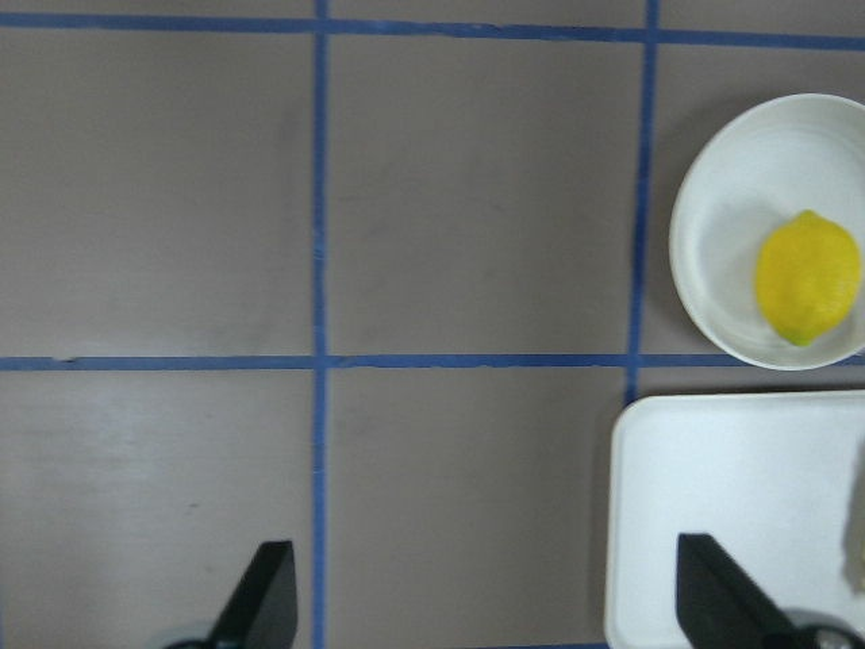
In image terms, the vertical direction the bowl seen at (788, 156) must move to reach the lemon seen at (808, 262) is down.
To bring the lemon seen at (808, 262) to the horizontal middle of the image, push it to the left.
The bowl seen at (788, 156) is, relative to the gripper in this image, on the right.
